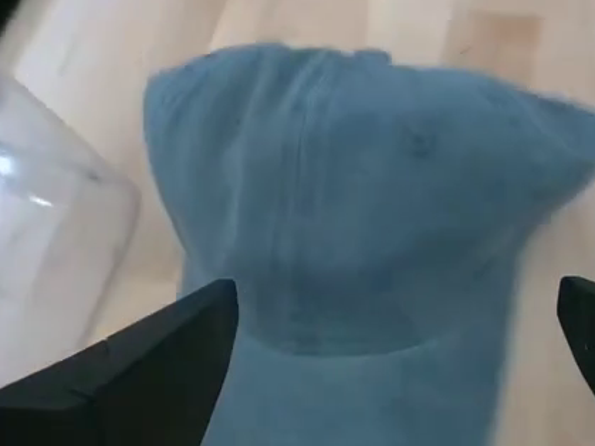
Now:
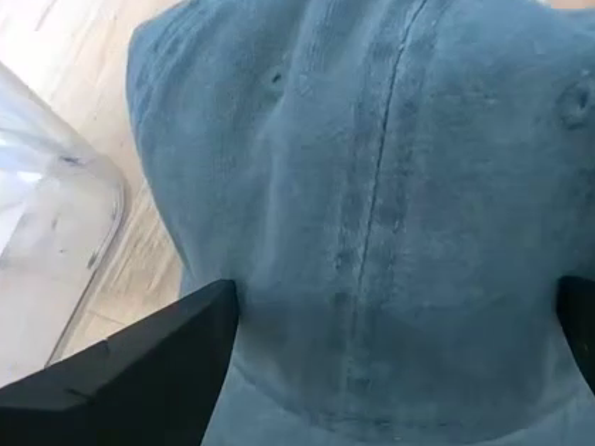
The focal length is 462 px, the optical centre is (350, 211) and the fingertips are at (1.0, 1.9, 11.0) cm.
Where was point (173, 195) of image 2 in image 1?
[174, 198]
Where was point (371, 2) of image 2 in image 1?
[296, 75]
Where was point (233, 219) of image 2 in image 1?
[212, 215]
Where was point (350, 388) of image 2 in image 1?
[289, 321]
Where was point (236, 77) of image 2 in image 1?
[213, 119]
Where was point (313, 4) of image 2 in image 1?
[262, 74]
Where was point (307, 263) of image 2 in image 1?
[255, 242]
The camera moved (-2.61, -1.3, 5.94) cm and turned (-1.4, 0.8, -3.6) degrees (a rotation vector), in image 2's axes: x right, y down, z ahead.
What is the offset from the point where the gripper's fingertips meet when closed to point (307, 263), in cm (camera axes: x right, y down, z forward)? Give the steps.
In image 1: (255, 242)
Lens distortion: small
Corrected for the turn = (255, 242) rotated by (1.4, -0.8, 3.6) degrees = (247, 225)
Shift in x = 247 - 307 = -60 px
Pixels from centre = 247 - 350 = -103 px
Depth = (focal length * move right - pixels from centre * move ahead) / shift = (462 * (-2.61) - (-103) * 5.94) / (-60) = (-1205.82 - (-611.82)) / (-60) = -594 / (-60) = 9.9 cm
Right of the camera = (x - centre x) * depth / focal length = (307 - 350) * 9.9 / 462 = -0.9 cm
Down from the camera = (y - centre y) * depth / focal length = (263 - 211) * 9.9 / 462 = 1.1 cm
From the fingertips = (right, down, depth) - fingertips = (-0.9, 1.1, 9.9) - (1.0, 1.9, 11.0) = (-1.9, -0.8, -1.1) cm
Would the fingertips close on that exact spot? maybe
